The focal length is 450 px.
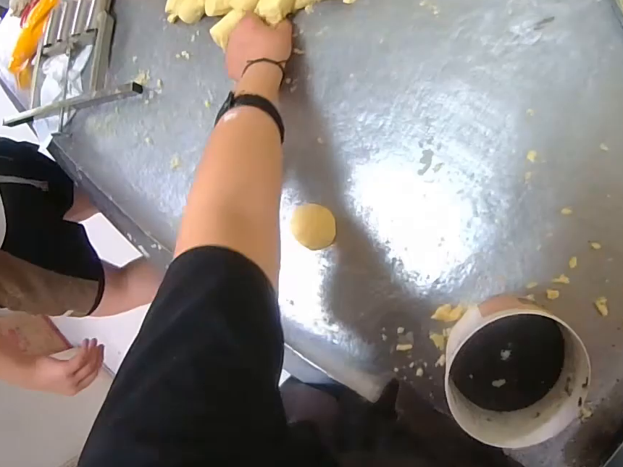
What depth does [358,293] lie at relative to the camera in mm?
546

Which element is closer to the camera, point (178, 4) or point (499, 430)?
point (499, 430)

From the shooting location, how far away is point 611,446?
0.455 meters

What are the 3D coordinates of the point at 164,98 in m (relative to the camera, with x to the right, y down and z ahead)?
(-0.225, -0.192, 0.617)

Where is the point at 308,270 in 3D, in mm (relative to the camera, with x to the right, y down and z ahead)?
(-5, 46, 554)

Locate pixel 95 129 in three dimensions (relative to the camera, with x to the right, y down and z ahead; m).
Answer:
(-0.362, -0.162, 0.661)

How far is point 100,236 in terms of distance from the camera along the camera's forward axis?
3.394ft

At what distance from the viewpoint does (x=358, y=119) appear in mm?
533

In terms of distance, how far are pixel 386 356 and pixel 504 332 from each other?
0.485 ft

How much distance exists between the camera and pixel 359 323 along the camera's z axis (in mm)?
546

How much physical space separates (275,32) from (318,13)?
8.7 cm

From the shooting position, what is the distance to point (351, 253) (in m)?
0.547

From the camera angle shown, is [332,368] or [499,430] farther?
[332,368]

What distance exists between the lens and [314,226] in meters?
0.534

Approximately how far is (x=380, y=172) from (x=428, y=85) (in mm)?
122

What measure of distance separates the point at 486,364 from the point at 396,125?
308mm

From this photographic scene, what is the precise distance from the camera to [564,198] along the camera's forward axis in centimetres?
46.4

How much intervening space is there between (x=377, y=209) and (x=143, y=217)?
0.334 meters

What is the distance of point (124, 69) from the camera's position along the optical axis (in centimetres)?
64.6

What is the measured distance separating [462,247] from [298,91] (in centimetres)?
28.4
